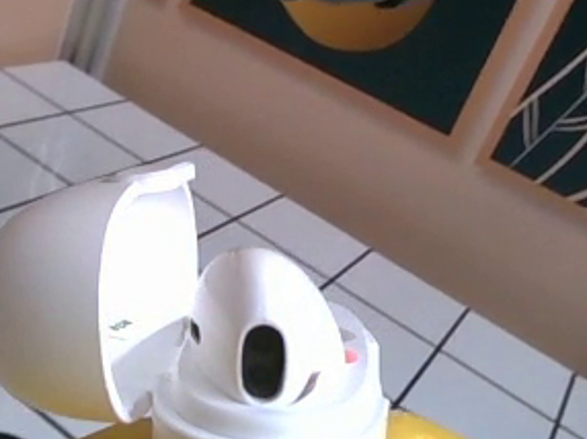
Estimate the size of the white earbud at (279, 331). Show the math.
True size: about 1.4 cm
Opposite edges: (194, 312), (342, 346)
Size in the image = sqrt((342 - 194)^2 + (346 - 312)^2) = 152 px
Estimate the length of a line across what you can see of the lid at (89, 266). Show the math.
True size: about 2.1 cm
Opposite edges: (89, 183), (89, 419)
Size in the image = 419 - 183 = 236 px
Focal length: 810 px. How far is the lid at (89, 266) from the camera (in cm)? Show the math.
Depth = focal length * true size / size in the image = 810 * 2.1 / 236 = 7.2 cm
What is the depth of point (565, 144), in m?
0.714
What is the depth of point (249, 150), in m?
0.865
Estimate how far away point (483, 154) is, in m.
0.751
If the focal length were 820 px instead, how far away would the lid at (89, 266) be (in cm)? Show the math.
Depth = focal length * true size / size in the image = 820 * 2.1 / 236 = 7.3 cm
